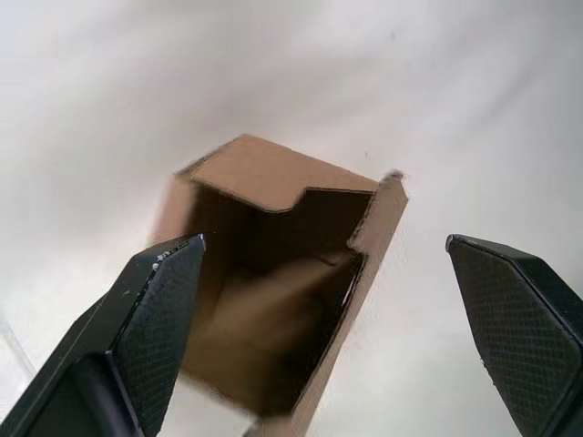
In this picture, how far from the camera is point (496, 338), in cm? Roughly 7.8 cm from the viewpoint.
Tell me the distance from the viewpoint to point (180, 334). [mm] 81 mm or so.
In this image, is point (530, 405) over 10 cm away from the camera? No
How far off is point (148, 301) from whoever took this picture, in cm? 6.5 cm.
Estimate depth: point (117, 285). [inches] I'd estimate 2.6 in.
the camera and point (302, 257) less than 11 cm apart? No
